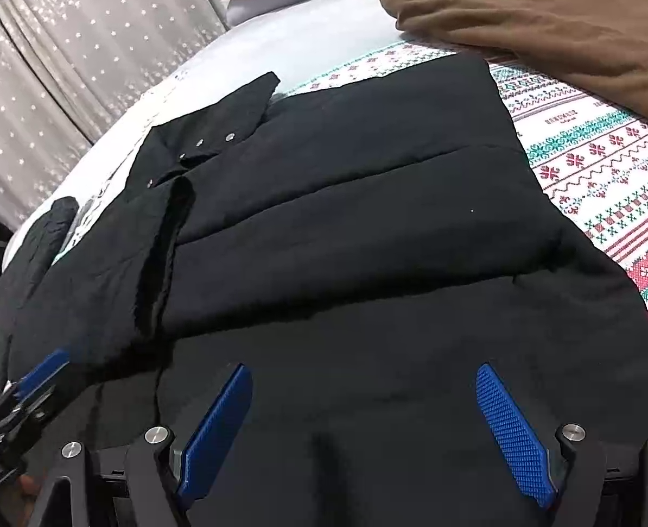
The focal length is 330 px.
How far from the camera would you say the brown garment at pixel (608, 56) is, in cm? About 17.4 cm.
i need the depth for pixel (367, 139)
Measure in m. About 0.195 m.
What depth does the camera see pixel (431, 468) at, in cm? About 10.8 cm.
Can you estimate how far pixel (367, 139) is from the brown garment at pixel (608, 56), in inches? About 10.0 in.
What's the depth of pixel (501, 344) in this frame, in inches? About 4.9 in.
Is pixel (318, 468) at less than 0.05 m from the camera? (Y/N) N.
